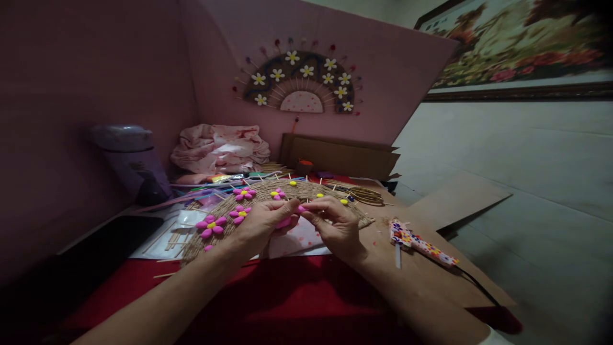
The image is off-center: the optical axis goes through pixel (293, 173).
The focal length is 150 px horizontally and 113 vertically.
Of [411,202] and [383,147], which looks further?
[411,202]

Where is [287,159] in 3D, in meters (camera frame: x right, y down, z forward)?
(-0.027, -0.078, 0.636)

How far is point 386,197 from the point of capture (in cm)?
51.5

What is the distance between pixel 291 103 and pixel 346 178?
43.0cm

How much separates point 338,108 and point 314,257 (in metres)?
0.581

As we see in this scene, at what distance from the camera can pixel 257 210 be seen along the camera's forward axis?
22.4cm

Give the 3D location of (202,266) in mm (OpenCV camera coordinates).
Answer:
(-103, 141, 169)

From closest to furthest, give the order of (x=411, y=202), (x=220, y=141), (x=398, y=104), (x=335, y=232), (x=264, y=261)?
(x=335, y=232), (x=264, y=261), (x=220, y=141), (x=398, y=104), (x=411, y=202)

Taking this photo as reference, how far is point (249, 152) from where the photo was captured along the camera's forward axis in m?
0.500

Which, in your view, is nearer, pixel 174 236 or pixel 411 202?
pixel 174 236

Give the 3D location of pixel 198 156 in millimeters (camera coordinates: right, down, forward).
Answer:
(-292, -69, 454)

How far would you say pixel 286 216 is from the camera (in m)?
0.218

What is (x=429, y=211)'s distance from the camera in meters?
1.262

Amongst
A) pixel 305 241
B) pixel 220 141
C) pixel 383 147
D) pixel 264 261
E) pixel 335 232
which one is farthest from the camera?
pixel 383 147

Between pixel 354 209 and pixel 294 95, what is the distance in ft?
1.620

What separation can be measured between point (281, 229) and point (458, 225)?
61.28 inches

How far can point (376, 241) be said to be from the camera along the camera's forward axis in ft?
1.088

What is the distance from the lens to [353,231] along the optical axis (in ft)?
0.696

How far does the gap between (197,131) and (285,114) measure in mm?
291

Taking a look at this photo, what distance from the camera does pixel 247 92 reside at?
46.9cm

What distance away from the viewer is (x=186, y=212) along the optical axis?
1.043ft

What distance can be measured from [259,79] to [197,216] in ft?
1.711

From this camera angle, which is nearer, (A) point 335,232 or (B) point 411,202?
(A) point 335,232
